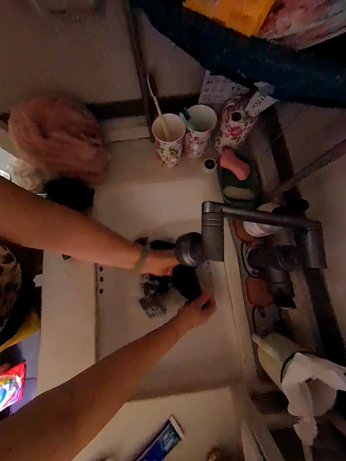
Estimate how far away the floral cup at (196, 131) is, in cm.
39.1
